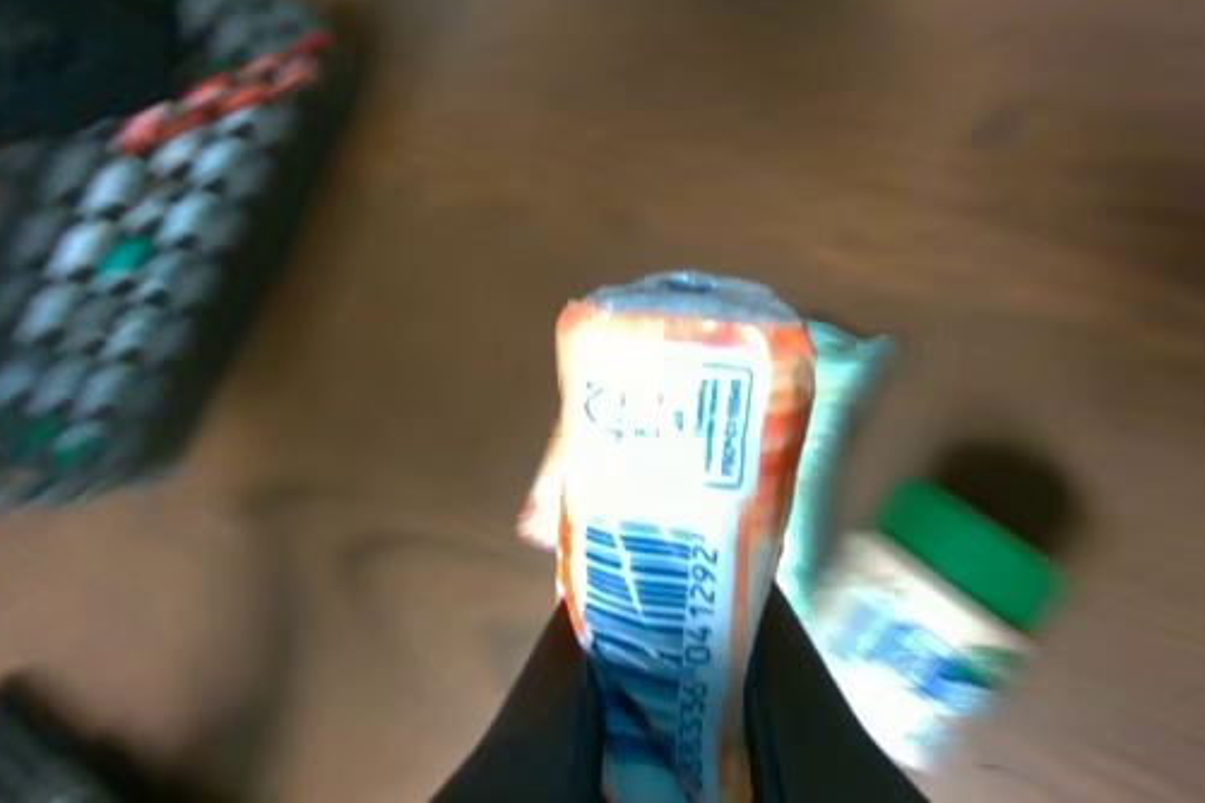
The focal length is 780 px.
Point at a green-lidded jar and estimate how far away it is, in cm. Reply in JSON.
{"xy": [939, 595], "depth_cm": 25.4}
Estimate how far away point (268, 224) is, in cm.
49.9
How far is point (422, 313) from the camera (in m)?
0.456
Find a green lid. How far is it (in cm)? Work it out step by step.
Position in the image: (956, 539)
Edge pixels: (949, 580), (990, 521)
Size in pixels = sqrt((990 - 949)^2 + (580 - 521)^2) = 72 px
True size ≈ 2.4 cm
Depth = focal length * true size / size in pixels = 780 * 2.4 / 72 = 26.0 cm
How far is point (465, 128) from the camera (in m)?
0.480
